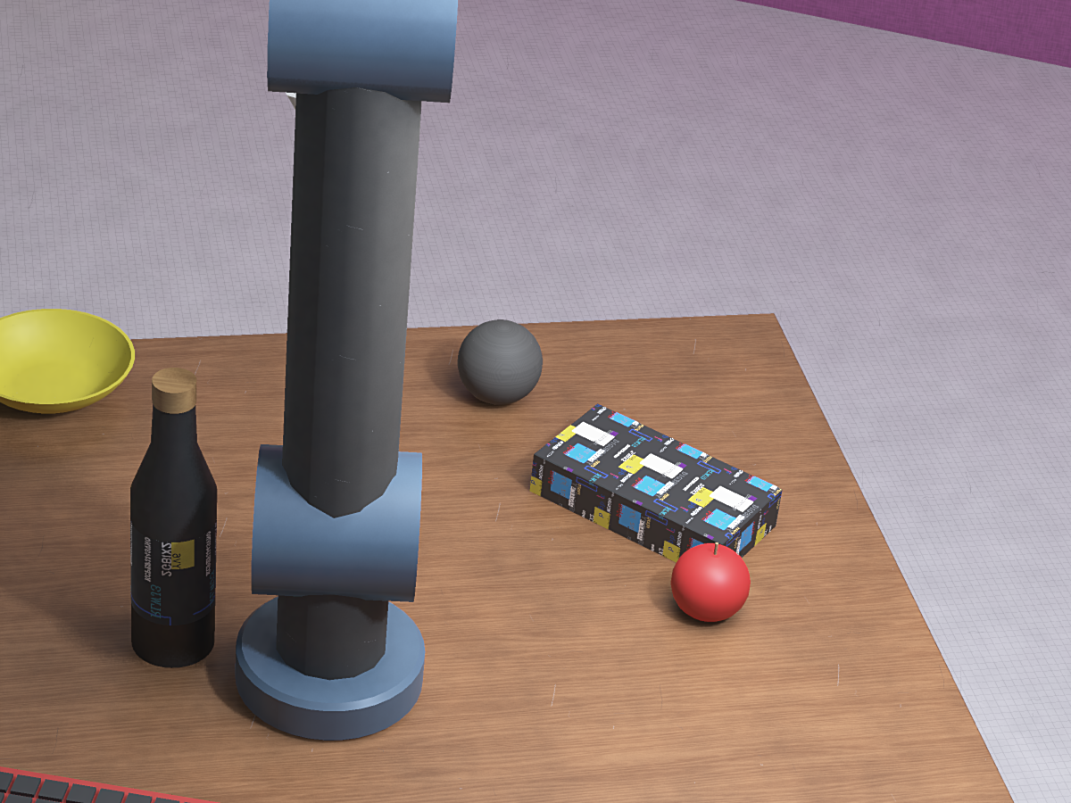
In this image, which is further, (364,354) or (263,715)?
(263,715)

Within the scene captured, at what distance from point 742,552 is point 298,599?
0.399m

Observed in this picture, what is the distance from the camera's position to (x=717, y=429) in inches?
84.15

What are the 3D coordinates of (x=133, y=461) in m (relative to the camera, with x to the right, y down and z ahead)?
(-0.319, 0.048, 2.034)

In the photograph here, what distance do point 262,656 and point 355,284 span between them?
324mm

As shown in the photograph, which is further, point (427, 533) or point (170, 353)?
point (170, 353)

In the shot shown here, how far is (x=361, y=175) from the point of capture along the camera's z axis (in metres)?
1.578

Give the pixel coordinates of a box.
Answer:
(652,487)

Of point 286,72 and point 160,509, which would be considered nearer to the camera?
point 286,72

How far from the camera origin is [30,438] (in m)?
2.047

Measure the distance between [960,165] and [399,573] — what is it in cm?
245.2

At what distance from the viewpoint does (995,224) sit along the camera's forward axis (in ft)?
12.677

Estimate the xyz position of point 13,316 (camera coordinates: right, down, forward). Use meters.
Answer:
(-0.433, -0.071, 2.128)

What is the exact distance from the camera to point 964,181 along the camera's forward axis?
3.963 metres

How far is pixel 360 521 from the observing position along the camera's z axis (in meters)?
1.712

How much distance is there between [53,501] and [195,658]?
219mm

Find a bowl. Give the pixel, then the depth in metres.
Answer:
[60,360], 2.132 metres

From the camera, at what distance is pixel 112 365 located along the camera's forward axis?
6.937 ft

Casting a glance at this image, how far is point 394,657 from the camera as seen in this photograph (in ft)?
5.959
